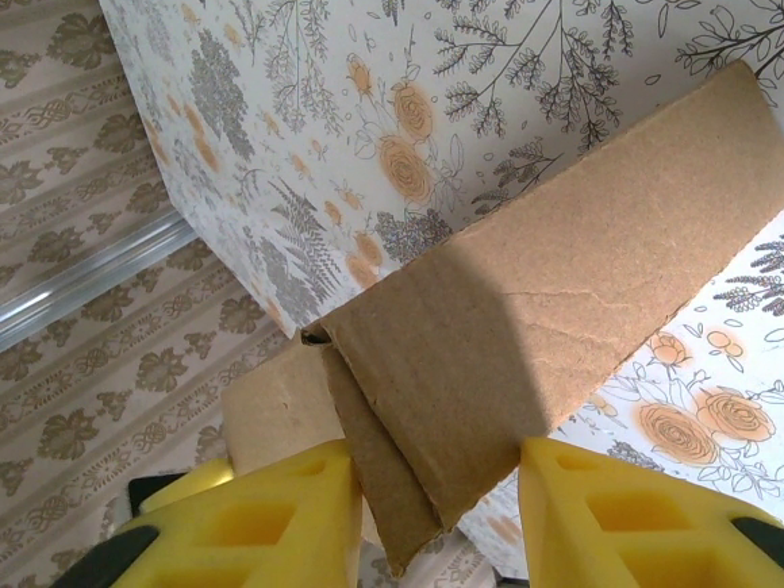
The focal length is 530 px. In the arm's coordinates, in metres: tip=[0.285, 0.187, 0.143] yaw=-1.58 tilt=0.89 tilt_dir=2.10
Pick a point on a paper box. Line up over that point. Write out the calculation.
Paper box: pixel (464, 357)
Spot straight below the gripper: (761, 147)
Offset right in the image: about -0.007 m
Offset up in the image: about 0.013 m, ignoring height (the point only appears below the landing spot because of the viewpoint)
Image right, in the arm's axes = (cos(yaw), sin(yaw)) = (cos(-1.58), sin(-1.58)) = (-0.009, -1.000)
Image up, in the arm's axes = (-sin(yaw), cos(yaw)) = (1.000, -0.009)
Move = offset right * image right + offset up * image up = -0.007 * (-0.009, -1.000) + 0.013 * (1.000, -0.009) = (0.013, 0.007) m
Target = tip + move = (0.285, 0.187) + (0.013, 0.007) = (0.298, 0.194) m
Length of the move = sqrt(0.013^2 + 0.007^2) = 0.015 m
Lined up before moving (within 0.02 m)? 0.015 < 0.02, so yes
